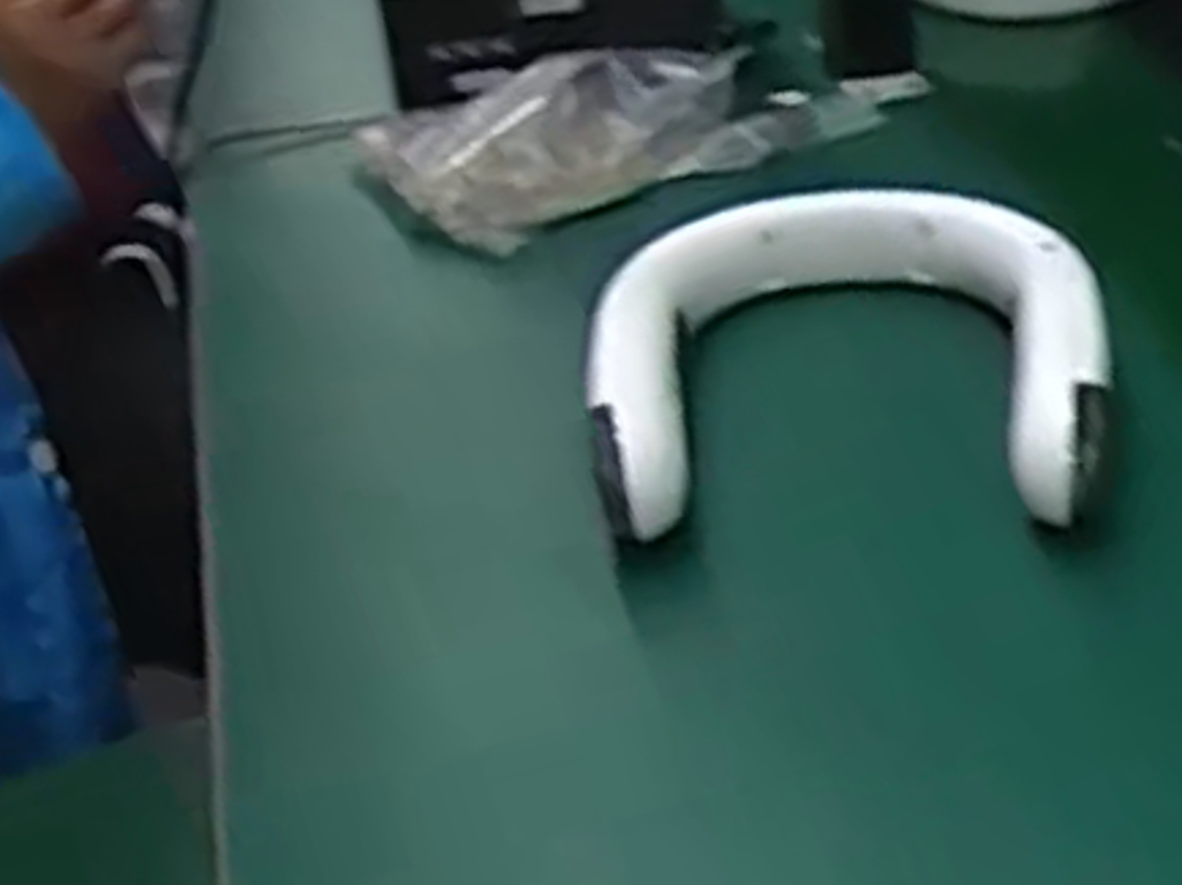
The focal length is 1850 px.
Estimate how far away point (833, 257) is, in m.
0.669
